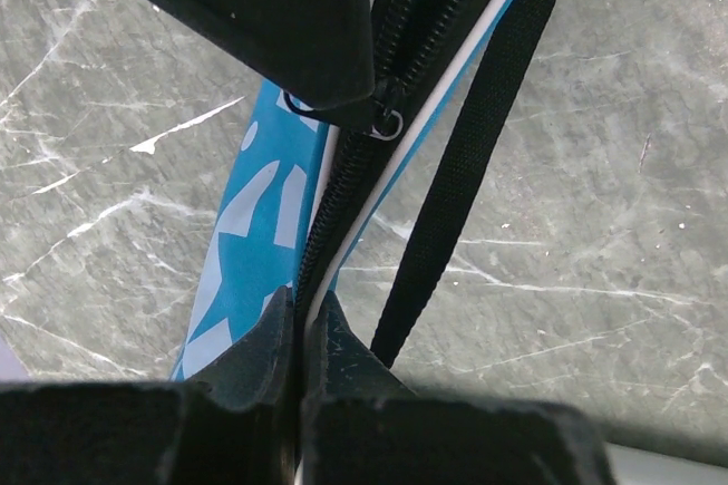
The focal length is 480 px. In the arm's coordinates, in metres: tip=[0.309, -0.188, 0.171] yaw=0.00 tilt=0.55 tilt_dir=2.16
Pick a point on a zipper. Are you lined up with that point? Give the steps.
Zipper: at (429, 5)
Where the gripper would land: (410, 164)
Error right in the image ≈ 0.030 m
Error up in the image ≈ 0.081 m
Image right, in the arm's axes = (cos(yaw), sin(yaw)) = (cos(0.00), sin(0.00)) = (1.000, 0.000)
Image up, in the arm's axes = (-sin(yaw), cos(yaw)) = (0.000, 1.000)
Move = error right × image right + error up × image up = 0.030 × (1.000, 0.000) + 0.081 × (0.000, 1.000) = (0.030, 0.081) m
Goal = tip + move = (0.309, -0.188) + (0.030, 0.081) = (0.339, -0.107) m
Length of the move = √(0.030² + 0.081²) = 0.086 m
Lined up (within 0.02 m)? 0.086 ≥ 0.02, so no
